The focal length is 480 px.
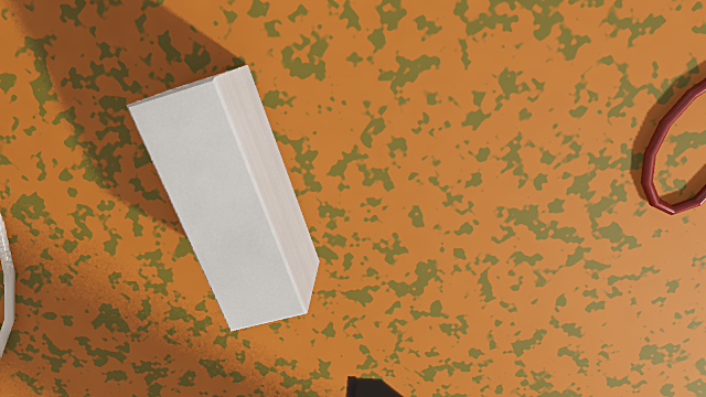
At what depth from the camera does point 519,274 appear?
0.21 metres

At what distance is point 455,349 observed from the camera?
0.23 m

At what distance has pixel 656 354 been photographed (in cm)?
22.2

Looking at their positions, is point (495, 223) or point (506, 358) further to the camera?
point (506, 358)

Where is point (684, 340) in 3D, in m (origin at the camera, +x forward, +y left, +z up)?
(0.219, -0.151, -0.065)

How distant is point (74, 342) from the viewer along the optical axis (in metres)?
0.23

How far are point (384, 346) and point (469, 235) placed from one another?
69 mm

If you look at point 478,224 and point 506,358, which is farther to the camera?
point 506,358

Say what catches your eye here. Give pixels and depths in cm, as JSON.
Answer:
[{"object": "block", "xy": [232, 195], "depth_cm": 15.9}]

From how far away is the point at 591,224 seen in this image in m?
0.20

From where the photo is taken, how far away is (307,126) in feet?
0.63

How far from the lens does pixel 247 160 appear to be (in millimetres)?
155

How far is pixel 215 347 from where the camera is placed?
0.763 feet

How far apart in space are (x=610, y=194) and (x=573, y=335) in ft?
0.23

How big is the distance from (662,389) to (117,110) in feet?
0.91

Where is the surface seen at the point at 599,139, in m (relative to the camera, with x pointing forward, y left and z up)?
(0.188, -0.097, 0.023)

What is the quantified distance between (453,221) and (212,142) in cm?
10.5

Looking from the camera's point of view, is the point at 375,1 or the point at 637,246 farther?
the point at 637,246
